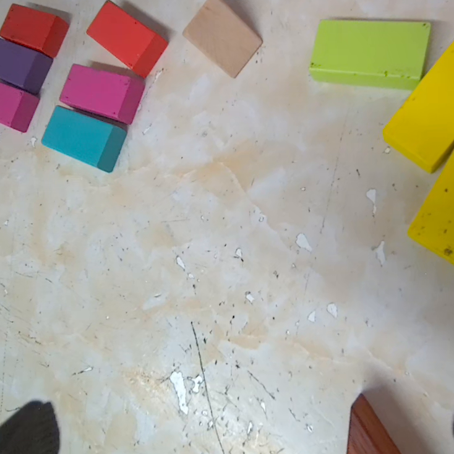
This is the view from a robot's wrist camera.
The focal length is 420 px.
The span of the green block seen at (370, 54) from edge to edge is 33 millimetres.
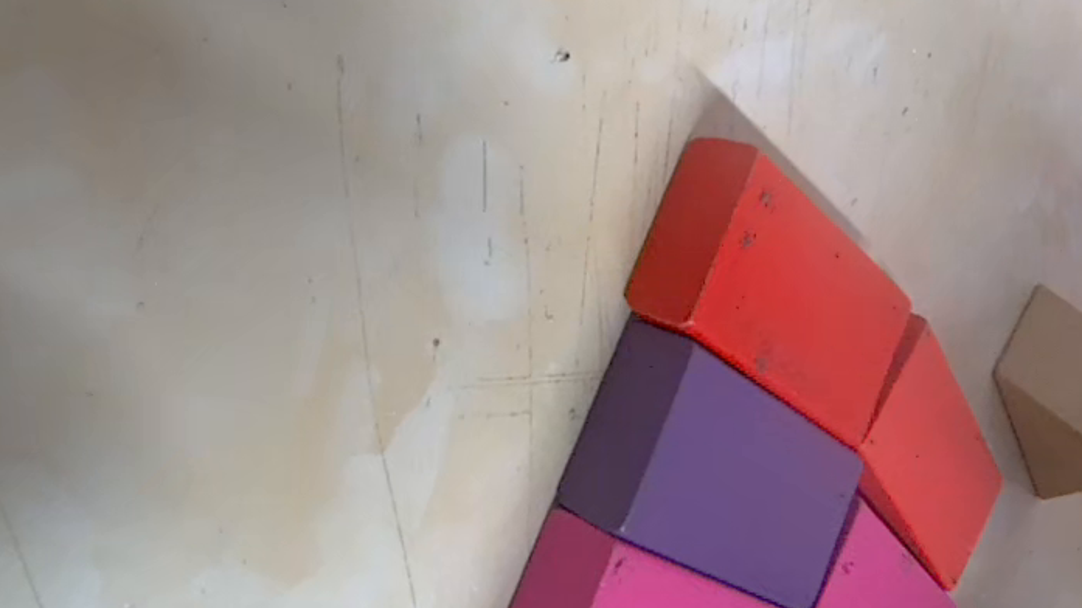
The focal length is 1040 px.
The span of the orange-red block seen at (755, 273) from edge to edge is 29 millimetres.
